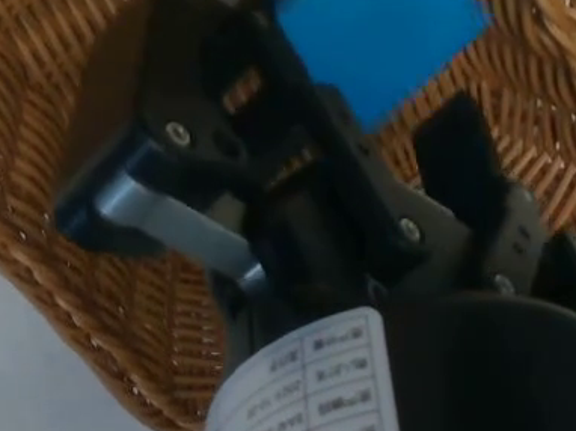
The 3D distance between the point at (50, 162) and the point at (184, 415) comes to 10.4cm.
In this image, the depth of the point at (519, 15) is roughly 26.9cm.
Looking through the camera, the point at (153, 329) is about 33.3cm away.
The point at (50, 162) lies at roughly 29.3cm from the camera.
